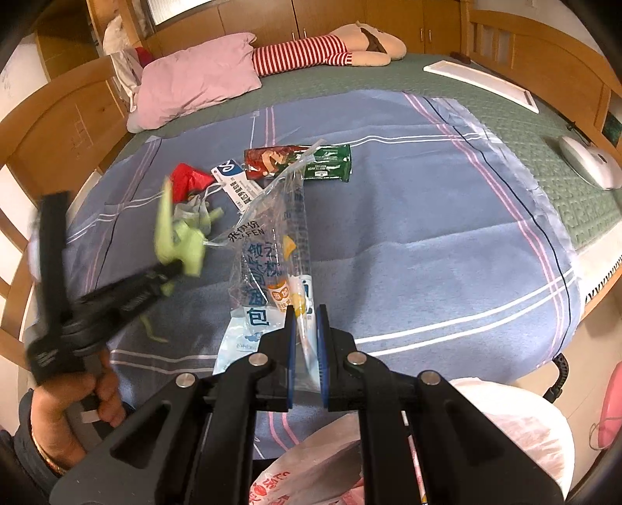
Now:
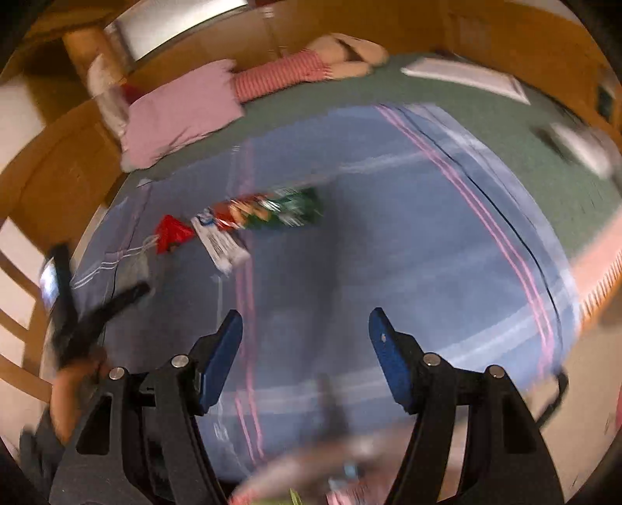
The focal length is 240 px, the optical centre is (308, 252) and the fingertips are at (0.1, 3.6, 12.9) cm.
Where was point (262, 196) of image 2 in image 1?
[294, 148]
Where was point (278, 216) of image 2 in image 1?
[311, 168]
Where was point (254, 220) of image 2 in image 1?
[286, 170]
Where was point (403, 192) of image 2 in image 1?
[430, 166]
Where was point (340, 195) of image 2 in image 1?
[372, 159]
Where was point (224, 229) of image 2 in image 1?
[251, 177]
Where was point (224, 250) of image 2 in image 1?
[251, 198]
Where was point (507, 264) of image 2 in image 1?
[526, 242]
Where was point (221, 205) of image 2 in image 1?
[252, 152]
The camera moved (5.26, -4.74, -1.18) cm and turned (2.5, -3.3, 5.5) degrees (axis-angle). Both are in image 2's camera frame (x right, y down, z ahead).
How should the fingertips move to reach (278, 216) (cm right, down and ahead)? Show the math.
Match in image 1: (311, 168)
Lens distortion: small
Corrected for the turn = (311, 168) rotated by (-2.5, 3.3, -5.5) degrees = (317, 179)
Shift in x = 317 - 278 = 39 px
Pixels from centre = 317 - 308 = 9 px
Depth = (focal length · move right - pixels from centre · move ahead) / shift = (240 · 5.26 - 9 · (-1.18)) / 39 = (1262.4 - (-10.62)) / 39 = 1273.02 / 39 = 32.6 cm
Right of the camera = (x - centre x) · depth / focal length = (278 - 308) · 32.6 / 240 = -4.1 cm
Down from the camera = (y - centre y) · depth / focal length = (216 - 252) · 32.6 / 240 = -4.9 cm
Offset = (right, down, depth) - fingertips = (-4.1, -4.9, 32.6) - (0.1, 3.6, 12.9) = (-4.2, -8.5, 19.7) cm
Between the fingers? no
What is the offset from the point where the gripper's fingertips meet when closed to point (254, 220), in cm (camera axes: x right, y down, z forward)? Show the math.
Match in image 1: (286, 170)
Lens distortion: small
Corrected for the turn = (286, 170) rotated by (-2.5, 3.3, -5.5) degrees = (293, 184)
Shift in x = 293 - 254 = 39 px
Pixels from centre = 293 - 308 = -15 px
Depth = (focal length · move right - pixels from centre · move ahead) / shift = (240 · 5.26 - (-15) · (-1.18)) / 39 = (1262.4 - 17.7) / 39 = 1244.7 / 39 = 31.9 cm
Right of the camera ≈ -7.3 cm
Down from the camera ≈ -4.3 cm
Offset = (right, down, depth) - fingertips = (-7.3, -4.3, 31.9) - (0.1, 3.6, 12.9) = (-7.4, -7.9, 19.0) cm
Between the fingers? no
